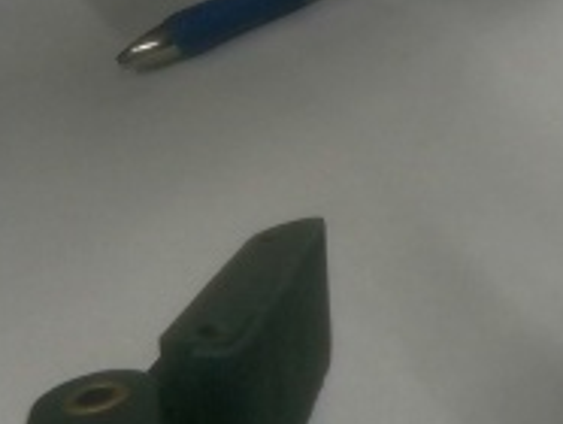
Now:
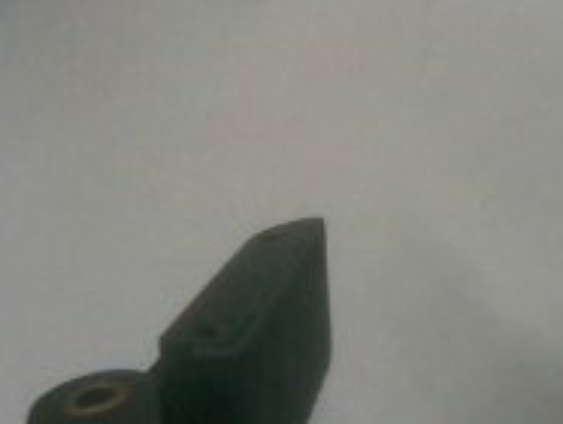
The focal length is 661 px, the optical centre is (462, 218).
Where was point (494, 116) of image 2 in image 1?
[477, 184]
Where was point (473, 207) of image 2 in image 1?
[455, 289]
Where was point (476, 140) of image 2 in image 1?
[458, 212]
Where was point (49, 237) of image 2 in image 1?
[6, 329]
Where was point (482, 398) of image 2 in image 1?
out of view
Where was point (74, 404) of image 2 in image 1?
on the gripper
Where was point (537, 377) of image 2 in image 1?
out of view
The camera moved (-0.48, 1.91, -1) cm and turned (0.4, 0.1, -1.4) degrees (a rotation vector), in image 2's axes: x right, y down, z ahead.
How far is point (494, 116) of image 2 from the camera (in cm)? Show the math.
Same point in image 1: (477, 184)
Lens distortion: small
Without the rotation = (477, 184) rotated by (-0.4, -0.1, 1.4) degrees = (477, 189)
Parallax in y = 189 - 116 = 73 px
Pixels from centre = 189 - 218 = -29 px
Depth = (focal length × move down - pixels from centre × move ahead) / parallax = (661 × 1.91 - (-29) × (-1)) / 73 = (1262.51 - 29) / 73 = 1233.51 / 73 = 16.9 cm
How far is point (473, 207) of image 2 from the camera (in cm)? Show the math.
Same point in image 1: (455, 289)
Lens distortion: small
Without the rotation = (455, 289) rotated by (-0.4, -0.1, 1.4) degrees = (452, 293)
Parallax in y = 293 - 207 = 86 px
Pixels from centre = 293 - 218 = 75 px
Depth = (focal length × move down - pixels from centre × move ahead) / parallax = (661 × 1.91 - 75 × (-1)) / 86 = (1262.51 - (-75)) / 86 = 1337.51 / 86 = 15.6 cm
